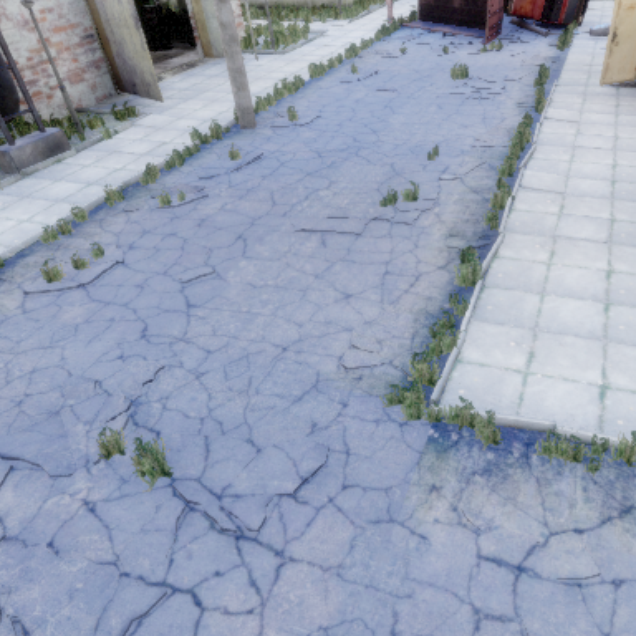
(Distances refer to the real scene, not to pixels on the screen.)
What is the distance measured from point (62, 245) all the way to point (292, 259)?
4.78m

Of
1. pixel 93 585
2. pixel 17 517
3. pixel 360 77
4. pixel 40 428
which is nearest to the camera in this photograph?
pixel 93 585

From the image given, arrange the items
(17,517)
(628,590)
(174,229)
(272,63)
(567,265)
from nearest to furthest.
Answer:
(628,590)
(17,517)
(567,265)
(174,229)
(272,63)

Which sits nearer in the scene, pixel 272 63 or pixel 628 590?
pixel 628 590

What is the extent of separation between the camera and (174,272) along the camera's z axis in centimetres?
1027

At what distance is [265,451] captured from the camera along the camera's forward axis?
641 centimetres

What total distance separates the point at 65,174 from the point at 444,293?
10926 millimetres

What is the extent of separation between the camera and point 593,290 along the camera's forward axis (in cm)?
817

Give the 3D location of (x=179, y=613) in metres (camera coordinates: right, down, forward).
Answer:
(-1.26, 2.78, 5.00)

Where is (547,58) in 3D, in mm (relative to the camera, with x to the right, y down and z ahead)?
(9170, -10220, 20747)

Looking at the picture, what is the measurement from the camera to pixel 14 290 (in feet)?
34.1

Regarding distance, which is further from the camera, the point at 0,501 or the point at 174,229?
the point at 174,229

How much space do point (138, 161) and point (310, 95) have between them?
273 inches

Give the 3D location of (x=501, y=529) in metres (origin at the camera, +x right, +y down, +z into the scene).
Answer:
(1.88, 2.18, 5.06)

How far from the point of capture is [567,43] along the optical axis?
22.1 m

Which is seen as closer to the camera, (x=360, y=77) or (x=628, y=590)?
(x=628, y=590)

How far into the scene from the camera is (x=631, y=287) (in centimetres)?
811

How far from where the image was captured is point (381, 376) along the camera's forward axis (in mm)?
7228

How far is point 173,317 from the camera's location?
9.07 meters

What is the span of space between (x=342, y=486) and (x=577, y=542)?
255 centimetres

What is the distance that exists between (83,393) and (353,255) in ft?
16.2

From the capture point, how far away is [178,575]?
5.32 metres

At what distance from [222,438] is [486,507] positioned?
326 cm
